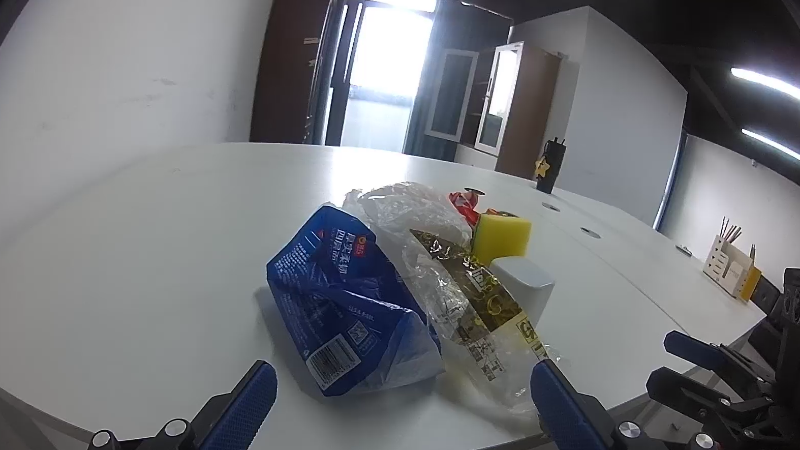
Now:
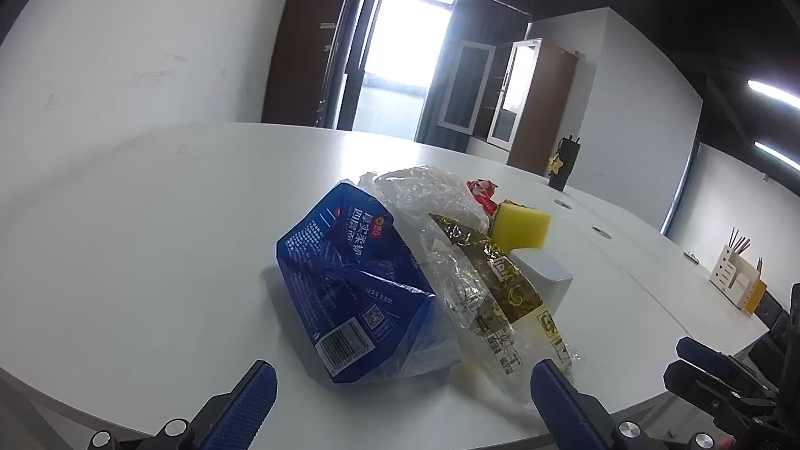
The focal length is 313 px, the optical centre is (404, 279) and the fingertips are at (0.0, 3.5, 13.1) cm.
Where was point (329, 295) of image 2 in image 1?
[317, 314]
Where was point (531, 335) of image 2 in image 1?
[512, 342]
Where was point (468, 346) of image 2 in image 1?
[452, 355]
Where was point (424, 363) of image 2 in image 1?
[407, 374]
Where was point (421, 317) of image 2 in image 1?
[400, 331]
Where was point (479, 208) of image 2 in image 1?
[460, 220]
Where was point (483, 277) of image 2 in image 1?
[463, 289]
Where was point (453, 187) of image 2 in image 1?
[433, 201]
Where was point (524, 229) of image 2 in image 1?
[505, 238]
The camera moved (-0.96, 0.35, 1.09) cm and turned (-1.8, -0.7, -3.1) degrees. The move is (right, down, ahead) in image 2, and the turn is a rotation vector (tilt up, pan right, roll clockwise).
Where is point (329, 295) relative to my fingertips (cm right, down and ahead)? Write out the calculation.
Match in image 1: (317, 314)
Lens distortion: small
Without the rotation = (317, 314) rotated by (1.8, 0.7, 3.1) degrees = (320, 299)
Disparity in x = 320 - 329 = -9 px, too small to triangulate
Depth ≈ 18.9 cm
Right of the camera = (x - centre x) · depth / focal length = (329 - 404) · 18.9 / 313 = -4.5 cm
Down from the camera = (y - centre y) · depth / focal length = (295 - 279) · 18.9 / 313 = 1.0 cm
Offset = (right, down, depth) - fingertips = (-4.5, 1.0, 18.9) - (0.0, 3.5, 13.1) = (-4.5, -2.5, 5.8) cm
Is that point where the fingertips would close? no
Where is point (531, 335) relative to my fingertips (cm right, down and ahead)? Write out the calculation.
Match in image 1: (512, 342)
Lens distortion: too large to triangulate
Depth ≈ 18.5 cm
Right of the camera ≈ 8.1 cm
Down from the camera ≈ 3.6 cm
Offset = (right, down, depth) - fingertips = (8.1, 3.6, 18.5) - (0.0, 3.5, 13.1) = (8.1, 0.1, 5.4) cm
Is that point where the fingertips would close? no
